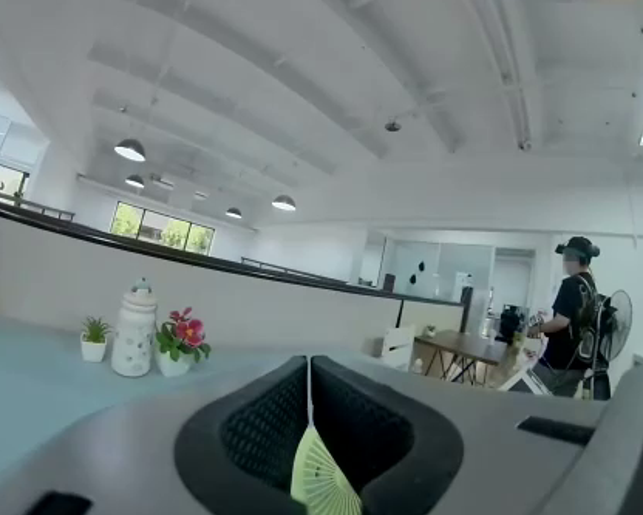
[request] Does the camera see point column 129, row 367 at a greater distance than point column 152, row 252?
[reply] No
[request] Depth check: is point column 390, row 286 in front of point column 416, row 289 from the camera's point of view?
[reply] Yes
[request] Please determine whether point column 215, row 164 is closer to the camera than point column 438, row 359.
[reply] No
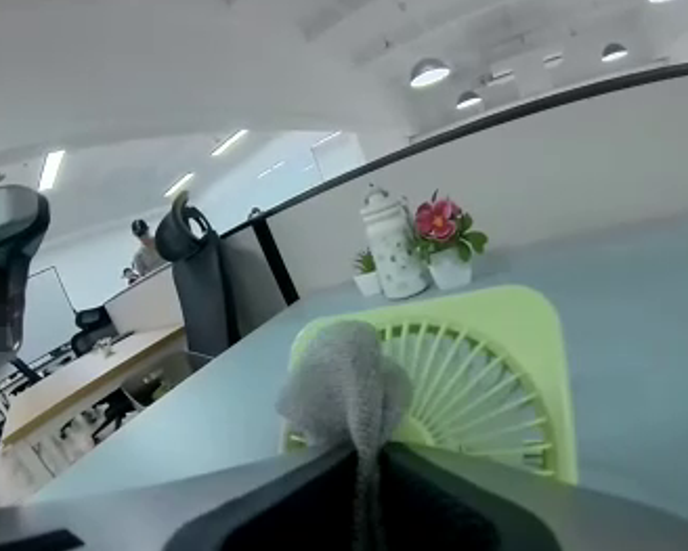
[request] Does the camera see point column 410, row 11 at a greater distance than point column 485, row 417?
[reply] Yes
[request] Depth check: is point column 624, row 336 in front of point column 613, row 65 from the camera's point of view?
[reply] Yes
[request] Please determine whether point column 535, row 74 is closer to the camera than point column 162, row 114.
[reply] No
